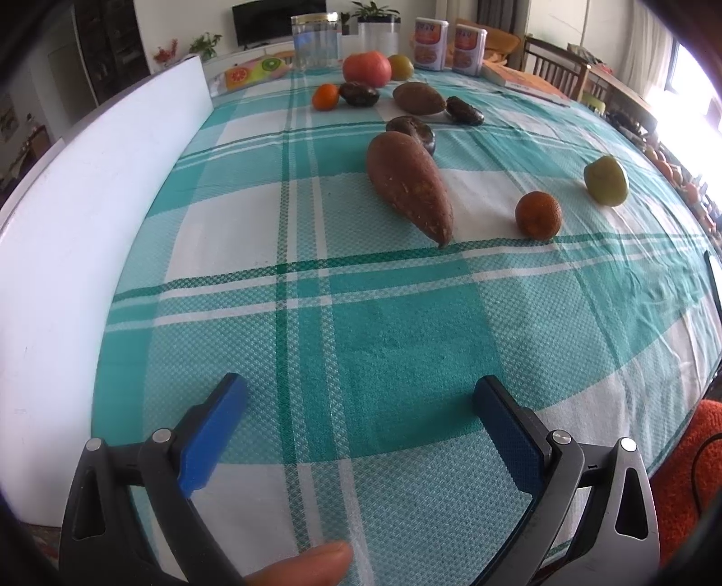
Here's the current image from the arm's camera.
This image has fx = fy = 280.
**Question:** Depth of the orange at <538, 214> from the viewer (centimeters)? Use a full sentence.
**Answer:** In camera coordinates, the orange at <538, 214> has a depth of 13.7 cm.

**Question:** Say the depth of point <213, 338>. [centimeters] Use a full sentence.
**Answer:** The estimated depth of point <213, 338> from the camera is 12.3 cm.

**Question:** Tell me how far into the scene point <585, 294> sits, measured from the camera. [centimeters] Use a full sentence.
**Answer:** Seen from the camera, point <585, 294> lies at a depth of 13.0 cm.

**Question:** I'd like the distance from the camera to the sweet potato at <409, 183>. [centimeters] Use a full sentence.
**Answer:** The sweet potato at <409, 183> has a depth from the camera of 13.9 cm.

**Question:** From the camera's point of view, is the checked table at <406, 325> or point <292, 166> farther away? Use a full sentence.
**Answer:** Comparing how far point <292, 166> and the checked table at <406, 325> are from the camera, the farther is point <292, 166>.

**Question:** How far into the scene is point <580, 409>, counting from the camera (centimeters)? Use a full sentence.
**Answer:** Point <580, 409> is at a depth of 9.5 cm.

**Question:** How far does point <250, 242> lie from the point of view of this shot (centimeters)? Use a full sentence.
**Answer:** By my estimate, point <250, 242> is 15.4 cm from the camera.

